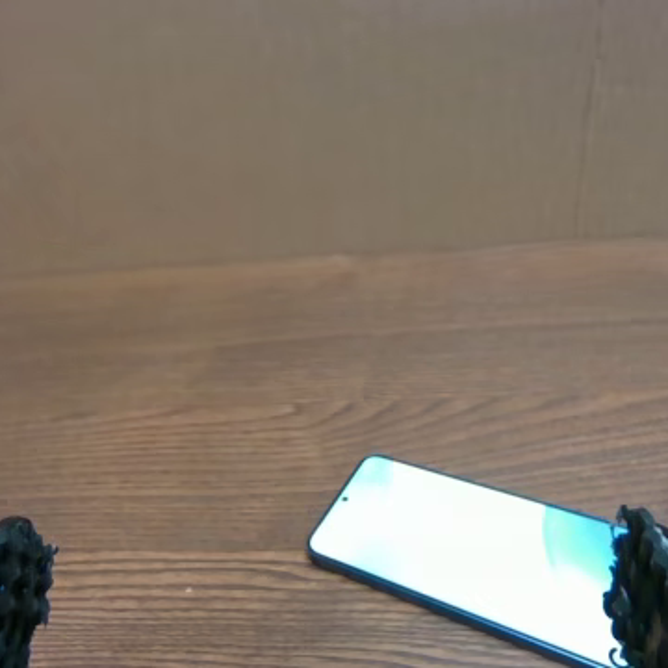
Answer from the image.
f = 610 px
- what's the in-plane offset to the phone from the tool tip's line
A rough figure will do.
- 7 centimeters right, 14 centimeters down
- Along the approach direction, how far must the gripper still advance to reach the phone? A rough figure will do.
- 14 centimeters
